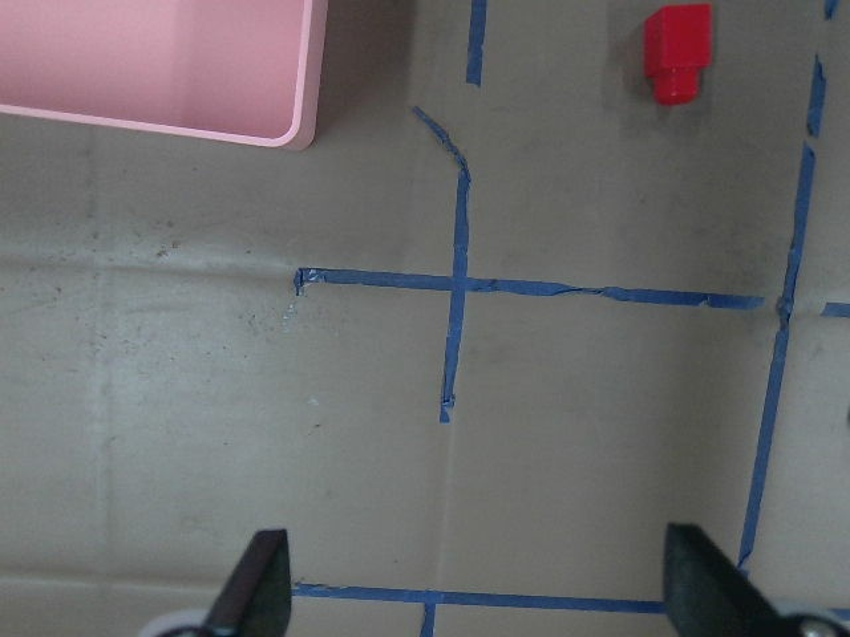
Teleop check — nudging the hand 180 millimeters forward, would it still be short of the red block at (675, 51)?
yes

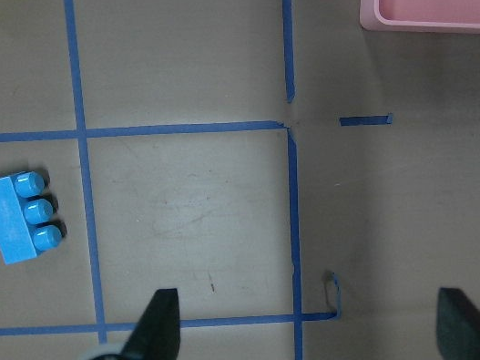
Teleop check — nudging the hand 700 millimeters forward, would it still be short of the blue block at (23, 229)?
no

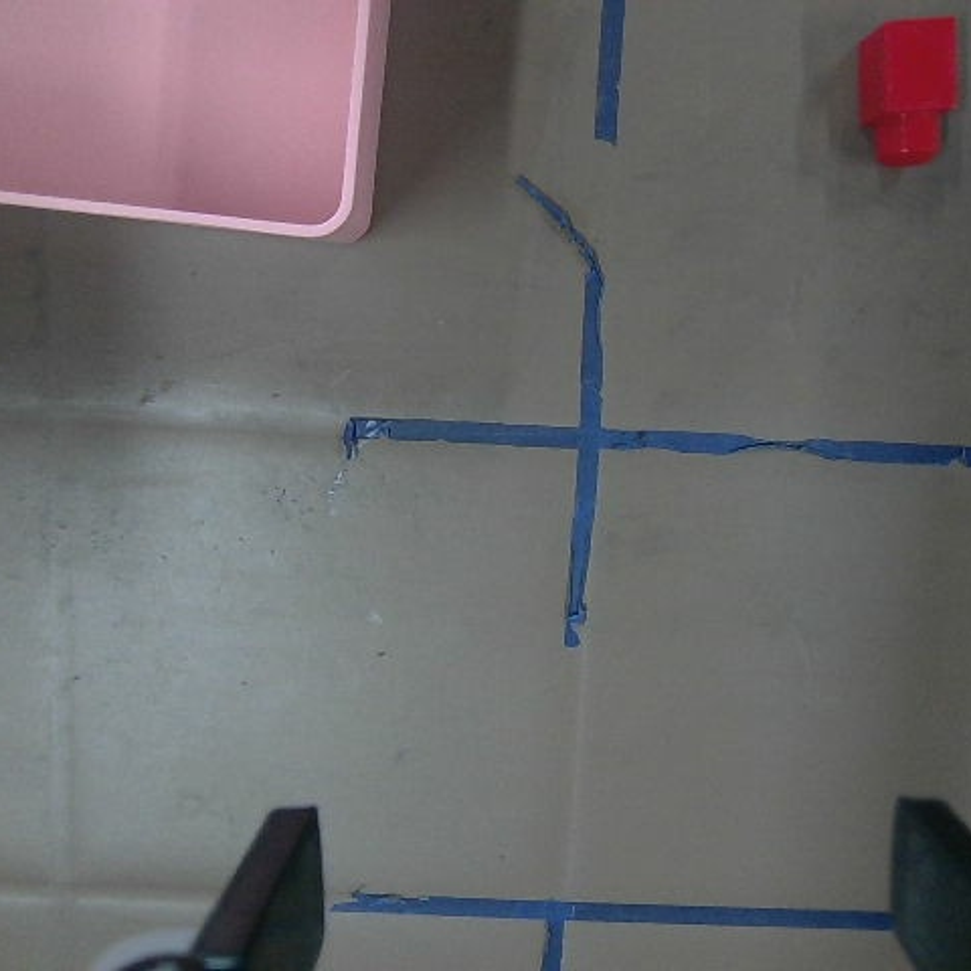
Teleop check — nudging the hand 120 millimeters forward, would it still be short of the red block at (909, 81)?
yes

